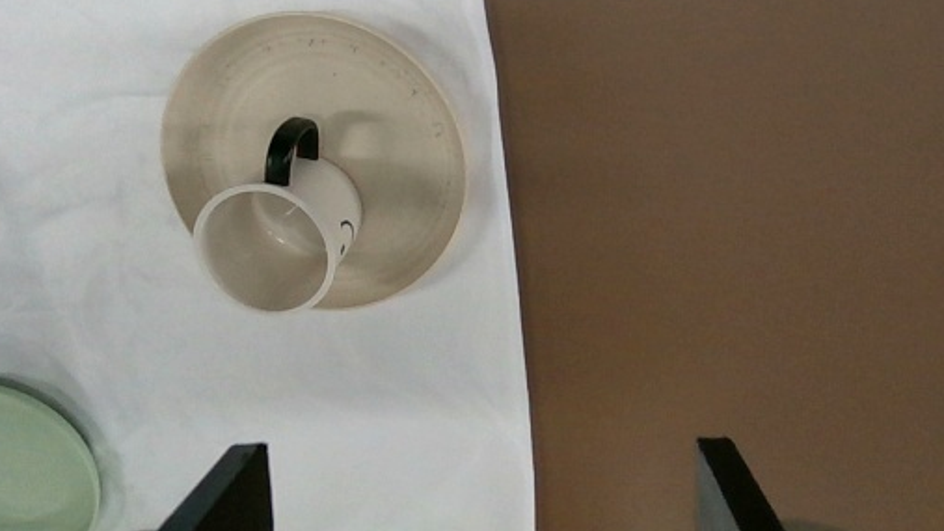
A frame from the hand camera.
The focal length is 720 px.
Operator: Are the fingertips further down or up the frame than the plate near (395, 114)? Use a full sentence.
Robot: The fingertips are further down in the frame.
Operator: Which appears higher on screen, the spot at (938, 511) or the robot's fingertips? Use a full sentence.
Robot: The robot's fingertips are higher in the picture.
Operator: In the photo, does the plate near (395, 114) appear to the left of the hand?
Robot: yes
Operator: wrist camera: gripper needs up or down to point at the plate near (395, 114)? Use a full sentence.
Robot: In my own camera frame, to point at the plate near (395, 114) I have to go up.
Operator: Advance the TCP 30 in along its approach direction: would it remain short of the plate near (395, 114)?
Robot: no
